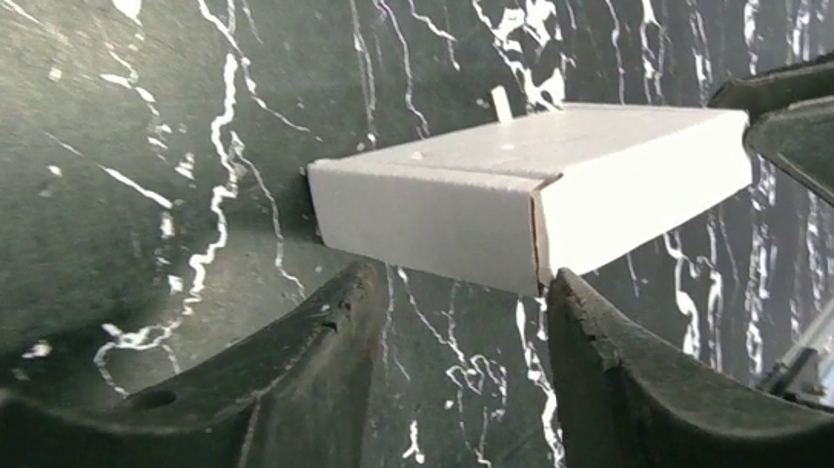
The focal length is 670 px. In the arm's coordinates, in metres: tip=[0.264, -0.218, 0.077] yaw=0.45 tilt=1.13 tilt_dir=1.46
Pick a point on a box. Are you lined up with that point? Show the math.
Box: at (489, 204)
Spot straight below the gripper: (296, 256)
Error right in the image ≈ 0.005 m
Error up in the image ≈ 0.015 m
Image right, in the arm's axes = (cos(yaw), sin(yaw)) = (cos(0.45), sin(0.45)) = (0.900, 0.435)
Image up, in the arm's axes = (-sin(yaw), cos(yaw)) = (-0.435, 0.900)
Move = error right · image right + error up · image up = 0.005 · (0.900, 0.435) + 0.015 · (-0.435, 0.900) = (-0.002, 0.016) m
Goal = tip + move = (0.264, -0.218) + (-0.002, 0.016) = (0.262, -0.202) m
Length of the move = √((-0.002)² + 0.016²) = 0.016 m
Lined up (within 0.02 m)? 0.016 < 0.02, so yes
